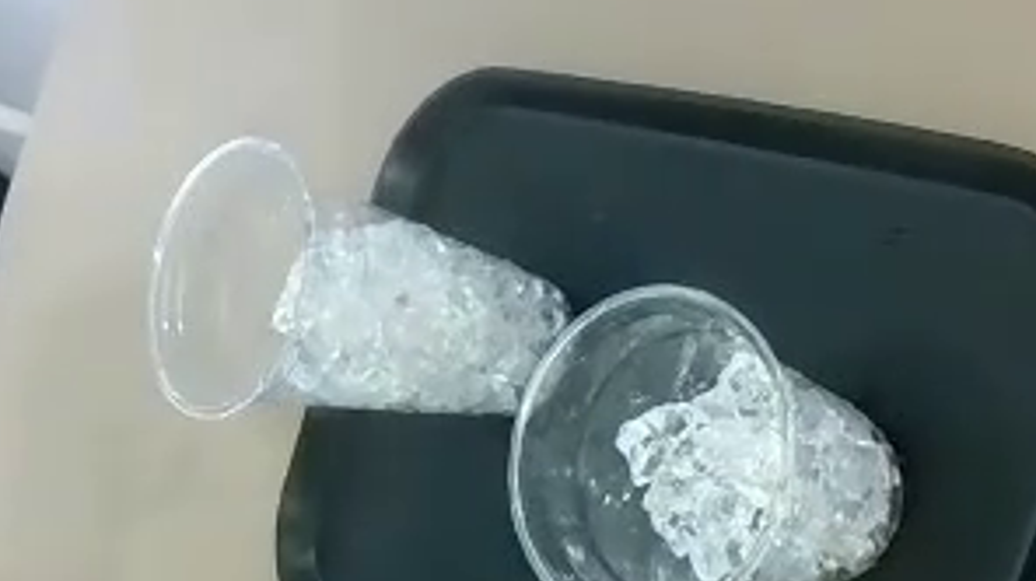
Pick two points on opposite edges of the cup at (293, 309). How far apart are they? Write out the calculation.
Actual size ≈ 13.7 cm
Endpoints: (160, 242), (494, 411)
Size in the image = √((494 − 160)² + (411 − 242)²) = 374 px
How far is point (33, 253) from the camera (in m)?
0.804
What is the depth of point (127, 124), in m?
0.739
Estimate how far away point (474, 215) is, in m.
0.530
